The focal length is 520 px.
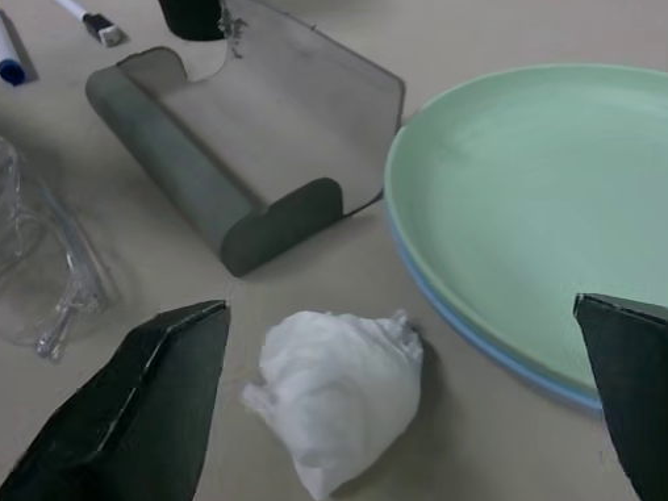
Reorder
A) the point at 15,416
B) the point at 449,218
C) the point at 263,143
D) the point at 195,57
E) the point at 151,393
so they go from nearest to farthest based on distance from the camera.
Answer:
the point at 151,393, the point at 15,416, the point at 449,218, the point at 263,143, the point at 195,57

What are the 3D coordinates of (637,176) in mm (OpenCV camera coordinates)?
(137, -33, 230)

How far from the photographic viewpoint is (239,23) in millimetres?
271

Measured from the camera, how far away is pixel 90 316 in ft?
0.639

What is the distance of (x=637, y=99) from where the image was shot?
24.0 cm

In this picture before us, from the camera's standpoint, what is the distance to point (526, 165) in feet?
0.755

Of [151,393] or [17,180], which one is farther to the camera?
[17,180]

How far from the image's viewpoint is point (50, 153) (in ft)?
0.867

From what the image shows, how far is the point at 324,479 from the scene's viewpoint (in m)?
0.134

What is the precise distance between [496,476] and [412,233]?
3.26 inches

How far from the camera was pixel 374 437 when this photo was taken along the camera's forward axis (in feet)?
0.462

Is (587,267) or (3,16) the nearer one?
(587,267)

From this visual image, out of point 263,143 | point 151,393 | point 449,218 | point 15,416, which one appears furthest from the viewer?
point 263,143

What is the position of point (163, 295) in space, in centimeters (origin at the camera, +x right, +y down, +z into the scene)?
(-6.6, 1.7, 20.0)

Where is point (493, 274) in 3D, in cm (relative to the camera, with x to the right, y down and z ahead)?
(6.0, 0.9, 19.1)

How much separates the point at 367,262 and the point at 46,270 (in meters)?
0.130

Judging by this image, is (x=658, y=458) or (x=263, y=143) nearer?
(x=658, y=458)

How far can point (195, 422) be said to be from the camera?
0.084 m

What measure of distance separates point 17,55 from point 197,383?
324 mm

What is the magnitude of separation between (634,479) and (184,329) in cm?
7.4

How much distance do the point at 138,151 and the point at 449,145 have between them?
13.6 cm

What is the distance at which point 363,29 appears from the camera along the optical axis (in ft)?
1.100

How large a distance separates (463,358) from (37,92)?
0.285 m
